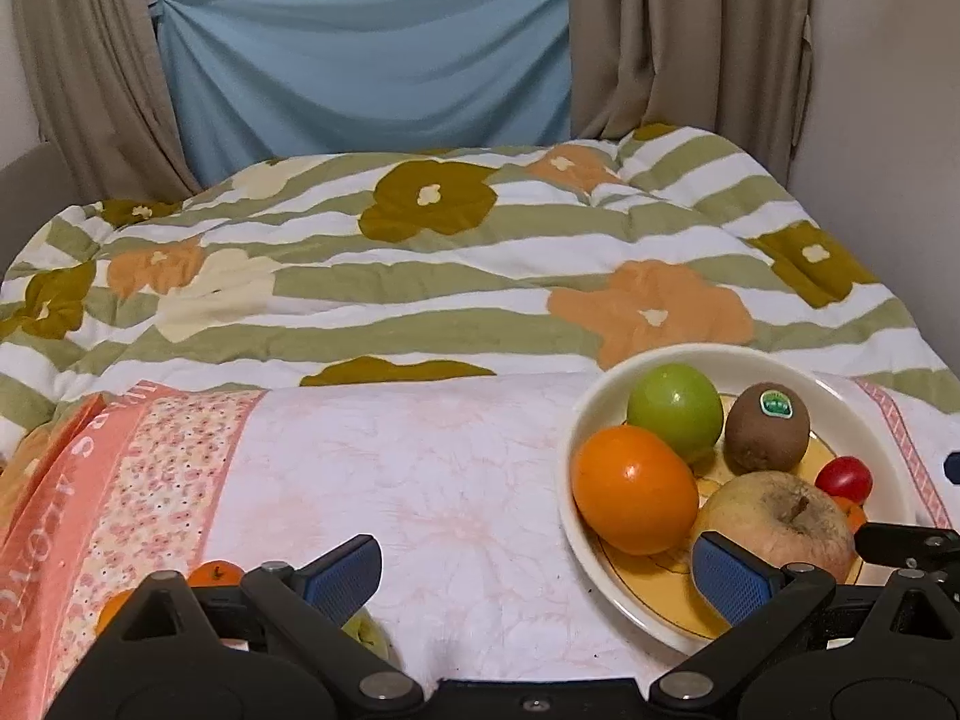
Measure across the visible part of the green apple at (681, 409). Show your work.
Physical size ~ 5.2 cm
Edges: (638, 380), (720, 435)
Size in pixels = sqrt((720 - 638)**2 + (435 - 380)**2) = 99 px
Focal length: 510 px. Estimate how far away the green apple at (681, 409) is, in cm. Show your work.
Distance from the camera = focal length * physical size / size in pixels = 510 * 5.2 / 99 = 26.8 cm
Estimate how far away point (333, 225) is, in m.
0.82
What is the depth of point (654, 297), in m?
0.68
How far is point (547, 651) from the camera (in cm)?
21.5
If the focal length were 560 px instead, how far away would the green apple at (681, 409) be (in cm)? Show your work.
Distance from the camera = focal length * physical size / size in pixels = 560 * 5.2 / 99 = 29.4 cm
